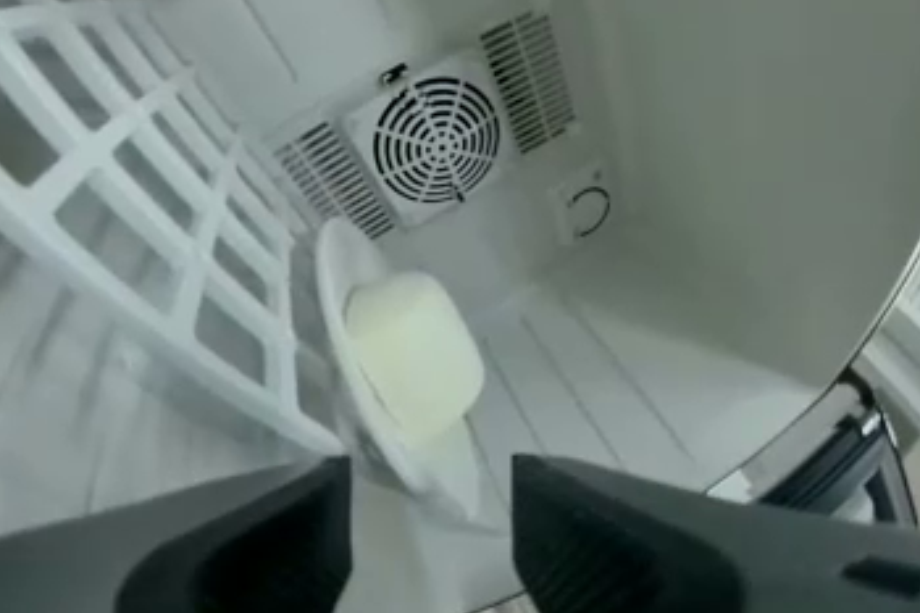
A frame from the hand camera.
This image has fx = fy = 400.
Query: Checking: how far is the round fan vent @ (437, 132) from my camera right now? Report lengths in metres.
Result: Around 0.223 m.
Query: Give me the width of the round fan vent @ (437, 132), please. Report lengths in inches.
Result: About 3.1 in across.
